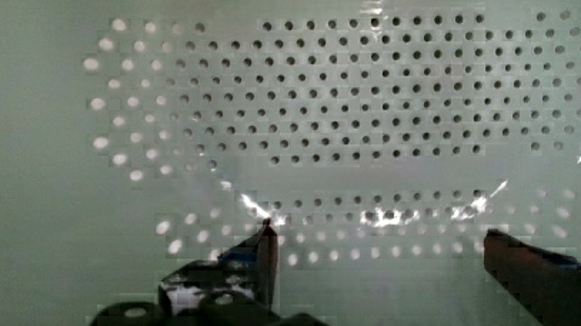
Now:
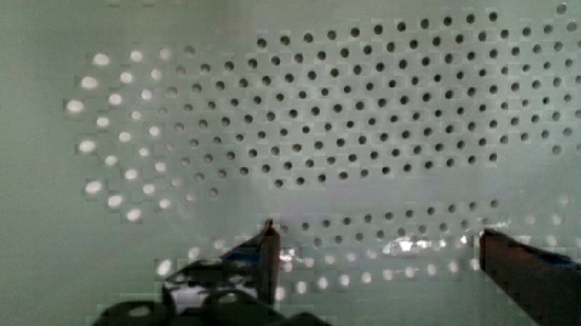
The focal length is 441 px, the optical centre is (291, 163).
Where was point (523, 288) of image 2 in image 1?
on the gripper
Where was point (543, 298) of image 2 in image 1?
on the gripper
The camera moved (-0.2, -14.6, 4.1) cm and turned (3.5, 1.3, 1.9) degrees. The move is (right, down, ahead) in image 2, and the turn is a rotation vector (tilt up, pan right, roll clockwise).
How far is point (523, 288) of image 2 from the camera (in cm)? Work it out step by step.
In image 1: it moves with the camera, so can't triangulate
Estimated depth ≈ 14.4 cm
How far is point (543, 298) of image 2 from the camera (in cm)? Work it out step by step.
In image 1: it moves with the camera, so can't triangulate
Estimated depth ≈ 13.3 cm
